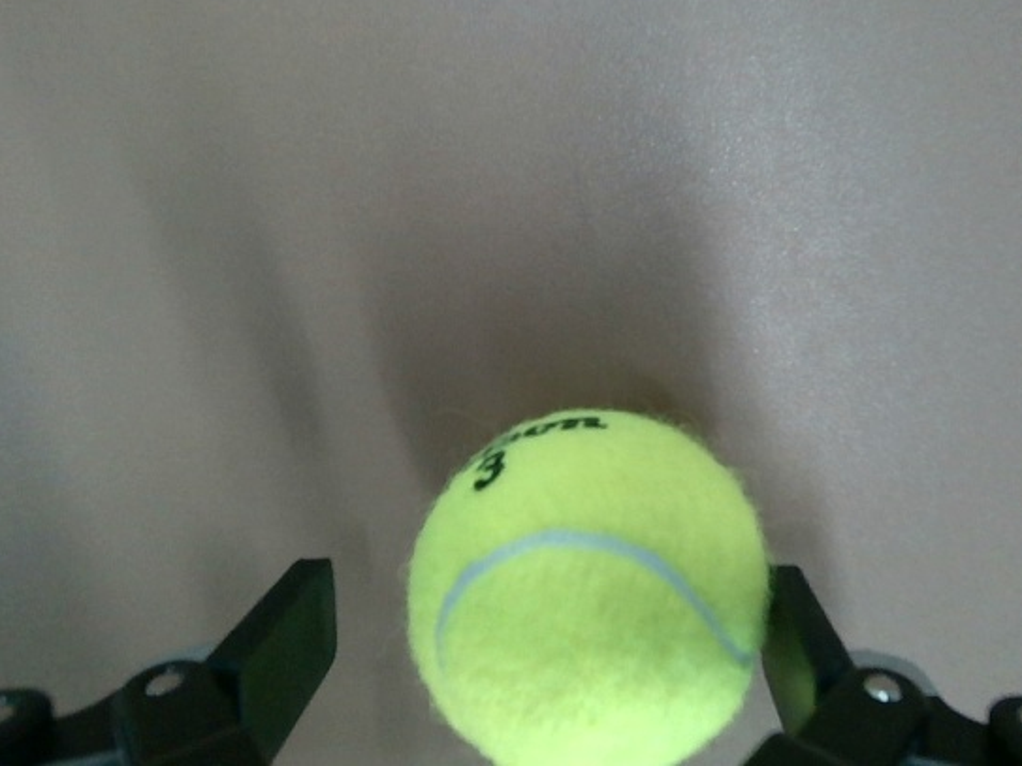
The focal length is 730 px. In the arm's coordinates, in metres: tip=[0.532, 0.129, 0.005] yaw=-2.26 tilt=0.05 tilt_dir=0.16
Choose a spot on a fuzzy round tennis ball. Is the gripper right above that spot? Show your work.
Fuzzy round tennis ball: at (590, 584)
Going straight down, the gripper lands at: (555, 582)
Gap right in the image ~ 0.011 m
Gap up in the image ~ 0.020 m
Image right, in the arm's axes = (cos(yaw), sin(yaw)) = (cos(-2.26), sin(-2.26)) = (-0.636, -0.772)
Image up, in the arm's axes = (-sin(yaw), cos(yaw)) = (0.772, -0.636)
Move = gap right * image right + gap up * image up = 0.011 * (-0.636, -0.772) + 0.020 * (0.772, -0.636) = (0.008, -0.021) m
New position = tip + move = (0.532, 0.129) + (0.008, -0.021) = (0.540, 0.108) m
Length of the move = sqrt(0.008**2 + (-0.021)**2) = 0.022 m
Lined up (within 0.02 m)? 0.022 >= 0.02, so no
